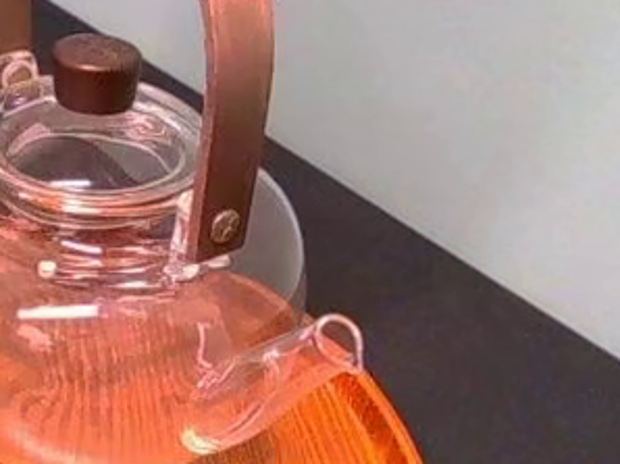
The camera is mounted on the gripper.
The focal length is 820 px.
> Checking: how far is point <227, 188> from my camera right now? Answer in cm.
21.6 centimeters
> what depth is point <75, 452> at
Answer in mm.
237 millimeters
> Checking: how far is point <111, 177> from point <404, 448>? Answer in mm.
134 millimeters
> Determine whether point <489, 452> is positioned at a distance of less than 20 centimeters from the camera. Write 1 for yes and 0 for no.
0
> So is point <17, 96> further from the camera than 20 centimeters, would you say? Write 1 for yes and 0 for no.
1
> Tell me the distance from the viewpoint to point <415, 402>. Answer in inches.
12.7 inches
